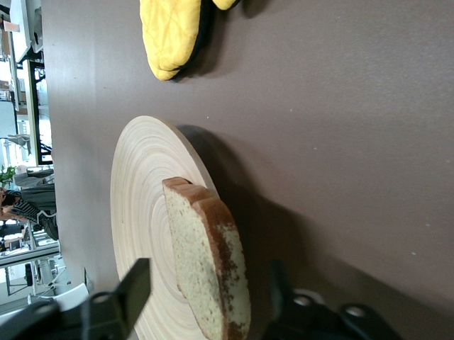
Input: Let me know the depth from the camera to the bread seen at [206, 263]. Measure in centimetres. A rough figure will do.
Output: 17 centimeters.
